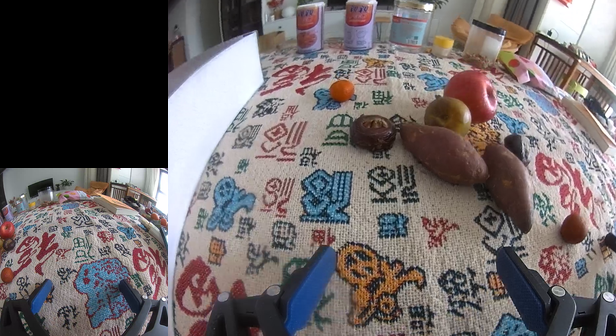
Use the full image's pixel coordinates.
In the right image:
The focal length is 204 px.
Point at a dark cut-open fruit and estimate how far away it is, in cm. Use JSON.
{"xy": [373, 132], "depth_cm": 17.2}
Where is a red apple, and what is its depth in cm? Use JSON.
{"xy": [472, 94], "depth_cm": 19.4}
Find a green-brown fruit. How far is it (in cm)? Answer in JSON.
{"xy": [447, 116], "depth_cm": 18.0}
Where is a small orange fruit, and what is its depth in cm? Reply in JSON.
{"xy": [573, 228], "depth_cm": 15.2}
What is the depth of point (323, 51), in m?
0.334
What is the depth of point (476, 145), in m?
0.218
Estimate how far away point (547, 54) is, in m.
1.445
